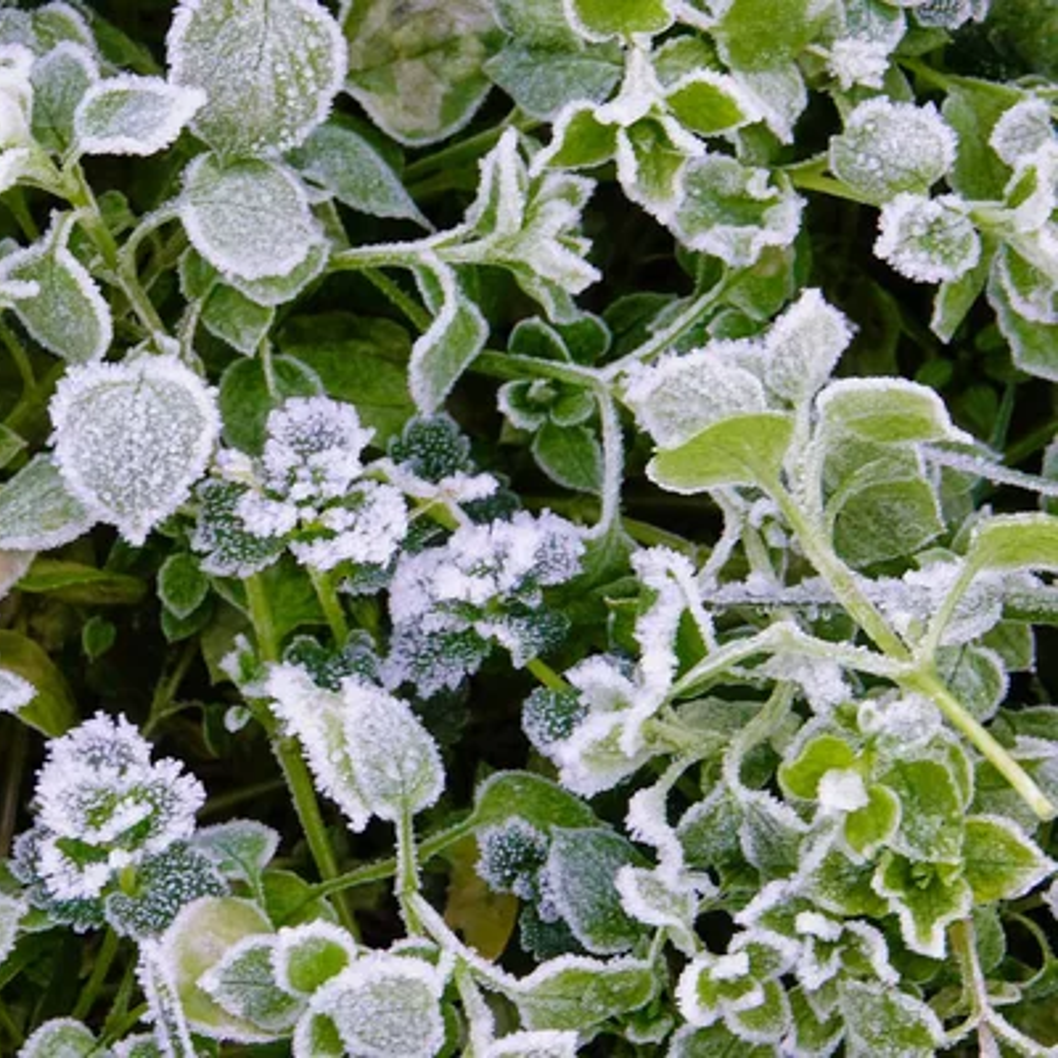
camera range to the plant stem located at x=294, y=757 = 31.1 centimetres
